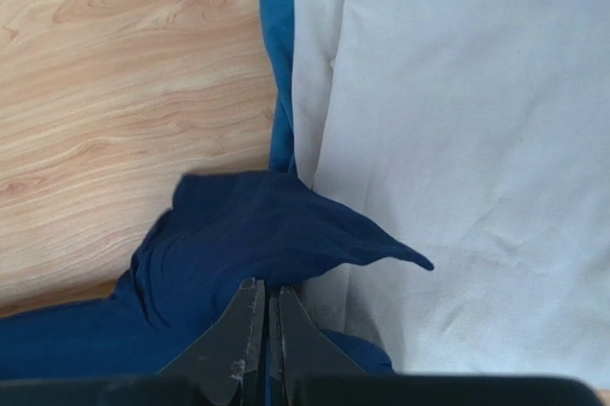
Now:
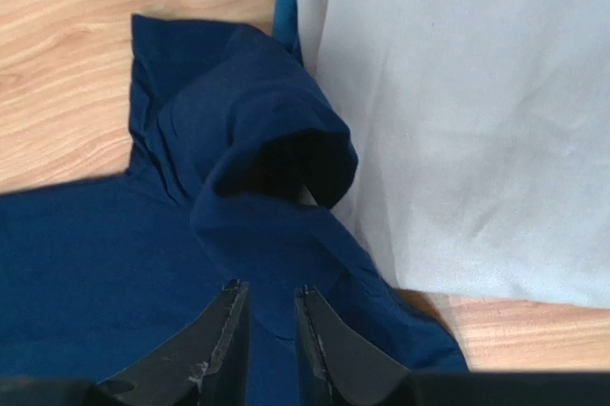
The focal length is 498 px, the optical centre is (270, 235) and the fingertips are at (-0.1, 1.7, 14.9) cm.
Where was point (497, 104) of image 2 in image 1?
[458, 224]
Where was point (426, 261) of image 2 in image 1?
[405, 351]
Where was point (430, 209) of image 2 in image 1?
[407, 308]
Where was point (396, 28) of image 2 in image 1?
[377, 163]
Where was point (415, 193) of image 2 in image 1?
[394, 294]
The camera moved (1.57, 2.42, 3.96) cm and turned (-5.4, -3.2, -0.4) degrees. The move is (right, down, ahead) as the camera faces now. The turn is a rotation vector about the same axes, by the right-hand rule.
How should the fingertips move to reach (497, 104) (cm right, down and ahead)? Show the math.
Match in image 1: (458, 224)
Lens distortion: small
With the camera's turn undone = (458, 224) rotated by (5.4, 3.2, 0.4) degrees = (492, 177)
Parallax in y = 177 - 104 = 73 px
Pixels from centre = 177 - 235 = -58 px
Depth = (focal length · move down - pixels from centre · move ahead) / parallax = (498 · 2.42 - (-58) · 3.96) / 73 = (1205.16 - (-229.68)) / 73 = 1434.84 / 73 = 19.7 cm
Right of the camera = (x - centre x) · depth / focal length = (497 - 270) · 19.7 / 498 = 9.0 cm
Down from the camera = (y - centre y) · depth / focal length = (104 - 235) · 19.7 / 498 = -5.2 cm
From the fingertips = (right, down, depth) - fingertips = (9.0, -5.2, 19.7) - (-0.1, 1.7, 14.9) = (9.1, -6.9, 4.8) cm
Would the fingertips close on that exact spot? no
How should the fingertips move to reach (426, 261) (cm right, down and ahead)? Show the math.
Match in image 1: (405, 351)
Lens distortion: small
With the camera's turn undone = (405, 351) rotated by (5.4, 3.2, 0.4) degrees = (432, 305)
Parallax in y = 305 - 261 = 44 px
Pixels from centre = 305 - 235 = 70 px
Depth = (focal length · move down - pixels from centre · move ahead) / parallax = (498 · 2.42 - 70 · 3.96) / 44 = (1205.16 - 277.2) / 44 = 927.96 / 44 = 21.1 cm
Right of the camera = (x - centre x) · depth / focal length = (426 - 270) · 21.1 / 498 = 6.6 cm
Down from the camera = (y - centre y) · depth / focal length = (261 - 235) · 21.1 / 498 = 1.1 cm
From the fingertips = (right, down, depth) - fingertips = (6.6, 1.1, 21.1) - (-0.1, 1.7, 14.9) = (6.7, -0.6, 6.2) cm
Would the fingertips close on that exact spot? no
